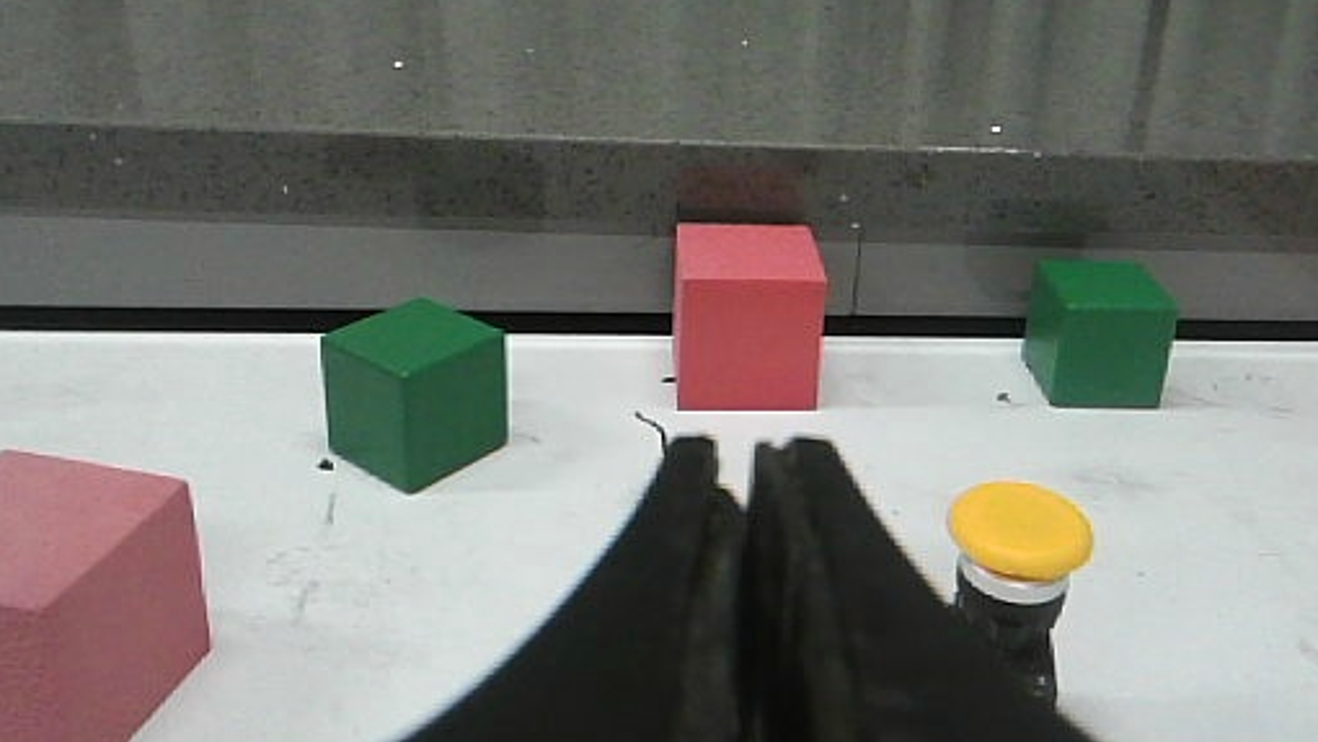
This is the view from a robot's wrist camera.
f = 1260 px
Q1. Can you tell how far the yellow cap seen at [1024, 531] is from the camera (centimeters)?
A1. It's roughly 32.5 cm from the lens.

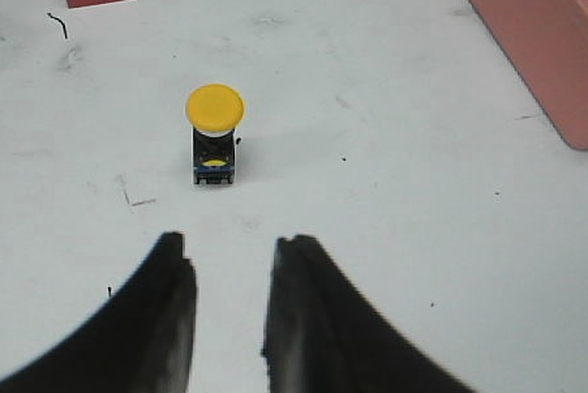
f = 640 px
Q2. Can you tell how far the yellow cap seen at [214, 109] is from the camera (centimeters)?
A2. It's roughly 40.6 cm from the lens.

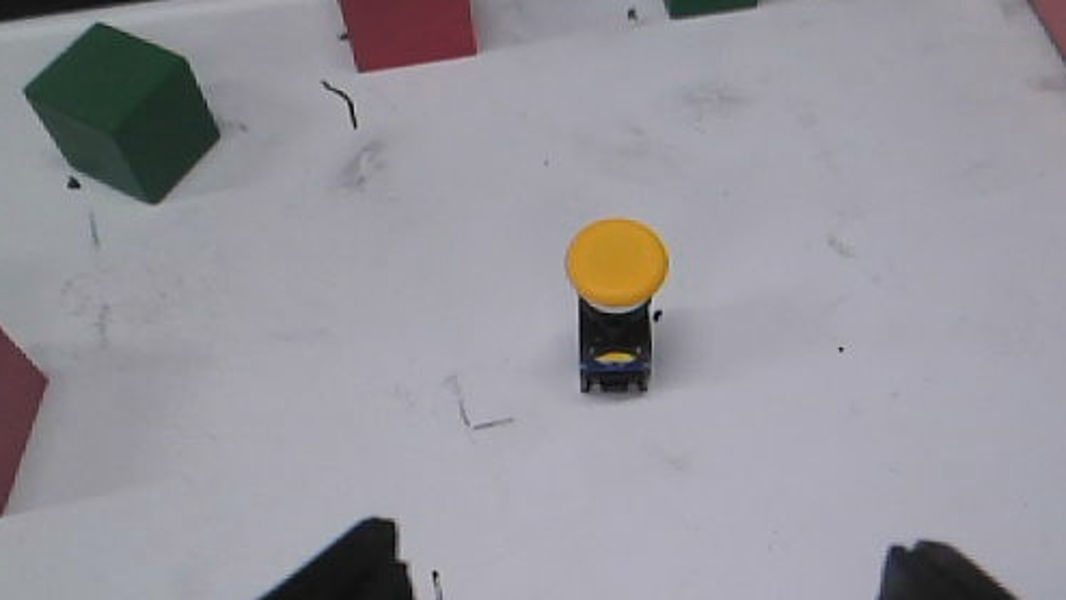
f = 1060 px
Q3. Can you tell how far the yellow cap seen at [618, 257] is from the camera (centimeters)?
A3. It's roughly 38.2 cm from the lens.

